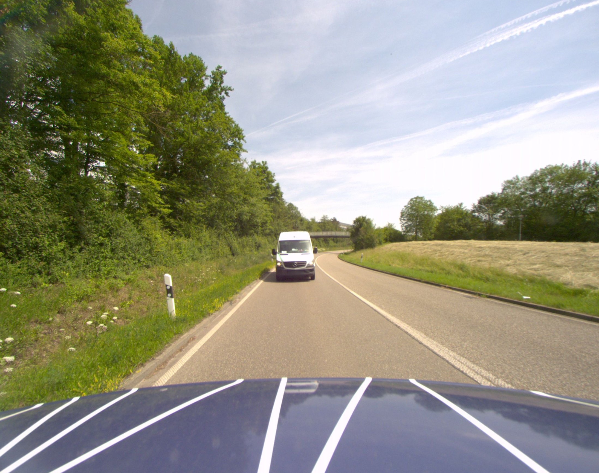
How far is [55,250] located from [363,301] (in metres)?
8.55

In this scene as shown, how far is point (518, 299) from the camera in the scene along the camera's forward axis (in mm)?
7162

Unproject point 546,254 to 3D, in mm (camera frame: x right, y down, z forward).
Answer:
(13005, 1027, 14030)

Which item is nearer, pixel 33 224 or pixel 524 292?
pixel 33 224

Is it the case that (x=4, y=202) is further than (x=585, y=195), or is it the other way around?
(x=585, y=195)

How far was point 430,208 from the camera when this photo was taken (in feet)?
181

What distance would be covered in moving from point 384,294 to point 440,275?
588 cm

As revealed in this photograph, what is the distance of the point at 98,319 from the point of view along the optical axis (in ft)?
17.4

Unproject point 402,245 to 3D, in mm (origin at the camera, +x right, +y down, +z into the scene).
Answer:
(14621, 1423, 36658)

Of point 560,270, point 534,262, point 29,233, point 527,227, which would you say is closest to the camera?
point 29,233

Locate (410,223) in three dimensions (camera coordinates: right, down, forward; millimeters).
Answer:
(24346, -2740, 57175)

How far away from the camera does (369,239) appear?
46.8 meters

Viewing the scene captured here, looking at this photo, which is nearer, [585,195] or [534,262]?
[534,262]

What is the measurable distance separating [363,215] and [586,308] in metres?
58.4

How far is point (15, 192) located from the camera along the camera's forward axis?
205 inches

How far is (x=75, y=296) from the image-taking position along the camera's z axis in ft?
18.3

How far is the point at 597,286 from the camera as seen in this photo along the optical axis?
8.75 metres

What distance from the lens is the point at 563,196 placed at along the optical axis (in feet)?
118

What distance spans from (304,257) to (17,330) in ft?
33.4

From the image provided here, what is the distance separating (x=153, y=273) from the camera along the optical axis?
924 centimetres

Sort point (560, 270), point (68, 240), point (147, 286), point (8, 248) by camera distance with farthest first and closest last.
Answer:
point (560, 270), point (147, 286), point (68, 240), point (8, 248)

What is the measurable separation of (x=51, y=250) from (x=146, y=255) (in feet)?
12.4

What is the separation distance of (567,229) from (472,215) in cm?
1881
